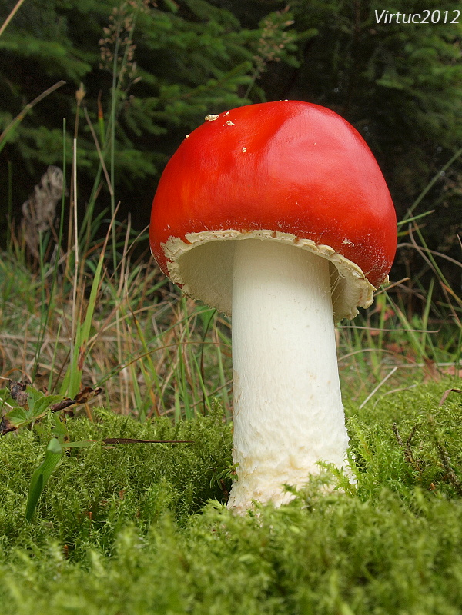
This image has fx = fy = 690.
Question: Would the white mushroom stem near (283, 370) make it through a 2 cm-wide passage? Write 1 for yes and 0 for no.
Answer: 0

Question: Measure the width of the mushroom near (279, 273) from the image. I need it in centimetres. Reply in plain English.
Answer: The estimated width of the mushroom near (279, 273) is 8.2 cm.

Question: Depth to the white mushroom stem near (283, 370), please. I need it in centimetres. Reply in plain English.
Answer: The white mushroom stem near (283, 370) has a depth from the camera of 25.6 cm.

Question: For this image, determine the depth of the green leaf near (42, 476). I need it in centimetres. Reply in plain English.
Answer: Seen from the camera, the green leaf near (42, 476) lies at a depth of 22.4 cm.

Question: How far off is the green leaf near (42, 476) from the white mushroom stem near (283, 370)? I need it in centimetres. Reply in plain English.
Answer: The green leaf near (42, 476) lies at a distance from the white mushroom stem near (283, 370) of about 9.2 cm.

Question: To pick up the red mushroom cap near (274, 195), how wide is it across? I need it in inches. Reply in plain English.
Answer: From the image, the width of the red mushroom cap near (274, 195) is estimated at 3.2 in.

